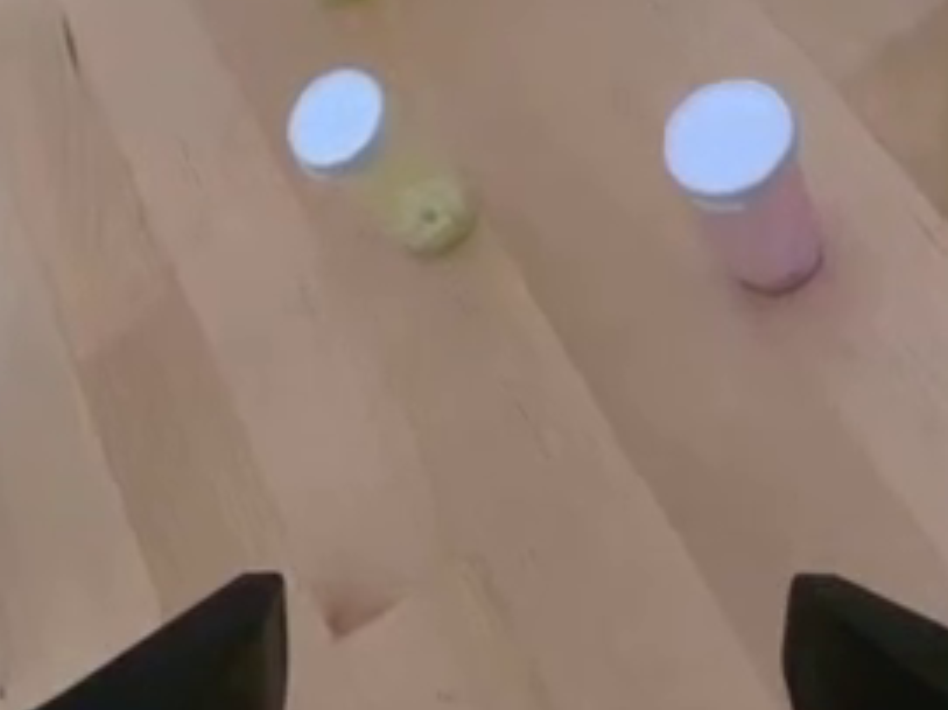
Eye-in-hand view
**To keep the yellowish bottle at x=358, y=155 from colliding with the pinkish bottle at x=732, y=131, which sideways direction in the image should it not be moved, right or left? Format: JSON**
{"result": "right"}

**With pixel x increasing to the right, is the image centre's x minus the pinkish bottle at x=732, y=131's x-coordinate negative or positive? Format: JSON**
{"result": "negative"}

